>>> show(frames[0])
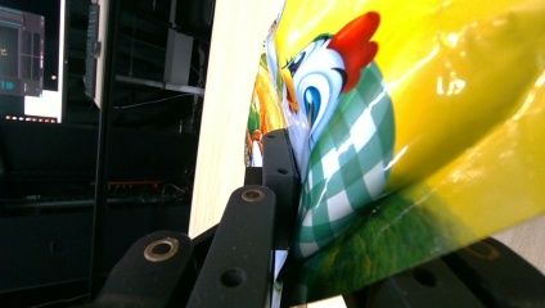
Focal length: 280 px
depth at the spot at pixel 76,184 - 1.6 metres
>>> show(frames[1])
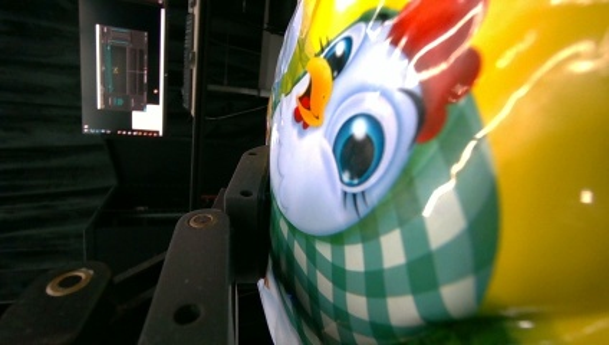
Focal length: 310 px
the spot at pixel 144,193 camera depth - 1.8 metres
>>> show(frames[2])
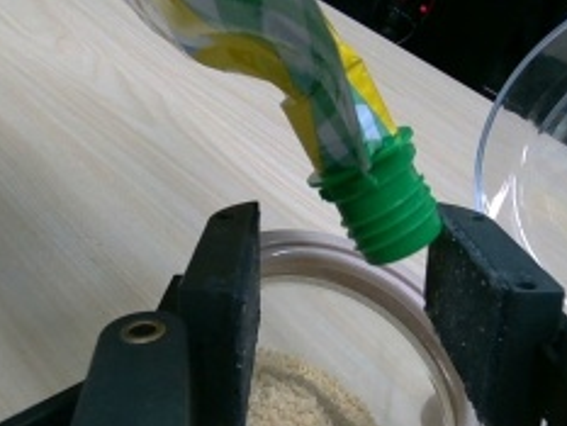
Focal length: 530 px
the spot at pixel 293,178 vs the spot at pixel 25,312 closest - the spot at pixel 25,312
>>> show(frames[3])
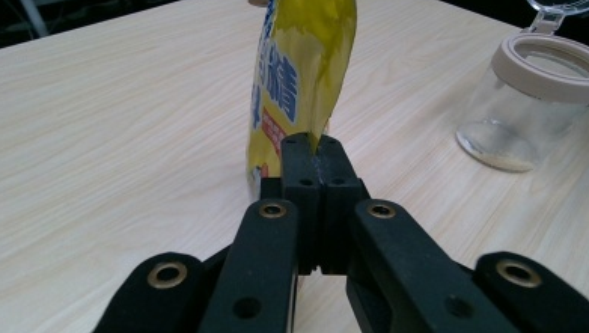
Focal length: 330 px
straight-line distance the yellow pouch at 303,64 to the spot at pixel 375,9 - 0.5 metres
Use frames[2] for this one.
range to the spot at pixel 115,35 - 0.4 metres
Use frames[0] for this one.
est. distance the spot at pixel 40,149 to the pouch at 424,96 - 1.8 metres
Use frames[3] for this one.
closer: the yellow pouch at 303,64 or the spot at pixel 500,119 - the yellow pouch at 303,64
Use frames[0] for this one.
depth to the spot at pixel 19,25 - 1.2 metres
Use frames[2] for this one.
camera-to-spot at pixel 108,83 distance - 0.4 metres
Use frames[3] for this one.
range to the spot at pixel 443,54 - 0.4 metres
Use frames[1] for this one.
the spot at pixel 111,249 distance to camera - 1.4 metres
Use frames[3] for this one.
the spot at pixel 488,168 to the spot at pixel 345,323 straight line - 0.2 metres
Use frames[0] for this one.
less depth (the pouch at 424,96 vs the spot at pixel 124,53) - the pouch at 424,96
